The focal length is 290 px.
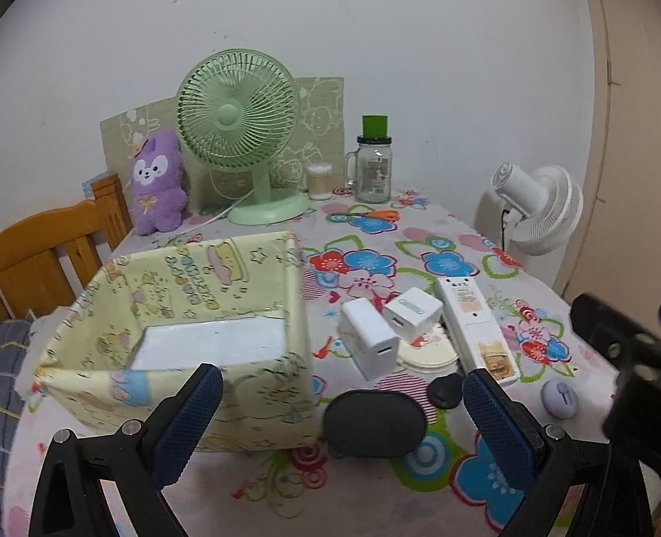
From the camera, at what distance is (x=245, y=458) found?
0.558ft

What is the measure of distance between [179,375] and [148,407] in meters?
0.033

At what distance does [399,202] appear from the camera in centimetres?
60.5

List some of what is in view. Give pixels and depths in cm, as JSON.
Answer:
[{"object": "dark oval case", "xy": [375, 423], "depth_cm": 18.3}, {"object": "yellow fabric box", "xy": [174, 313], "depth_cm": 27.2}]

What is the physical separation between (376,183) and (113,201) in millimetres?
608

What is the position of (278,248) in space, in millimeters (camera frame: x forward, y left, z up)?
(258, 46, 18)

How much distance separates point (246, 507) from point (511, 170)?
831mm

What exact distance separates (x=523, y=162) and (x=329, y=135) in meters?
0.669

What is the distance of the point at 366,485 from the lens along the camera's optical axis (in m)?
0.151

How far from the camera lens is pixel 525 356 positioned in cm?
22.8

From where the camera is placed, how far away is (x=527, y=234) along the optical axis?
2.180ft

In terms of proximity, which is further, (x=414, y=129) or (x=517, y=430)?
(x=414, y=129)

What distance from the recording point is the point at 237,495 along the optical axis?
14.4 cm

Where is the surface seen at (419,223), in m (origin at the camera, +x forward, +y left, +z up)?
(0.503, -0.161, 0.082)

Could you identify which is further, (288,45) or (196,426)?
(288,45)

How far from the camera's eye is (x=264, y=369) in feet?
0.412

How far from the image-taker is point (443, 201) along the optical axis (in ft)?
2.624

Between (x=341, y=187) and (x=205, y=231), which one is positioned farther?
(x=341, y=187)
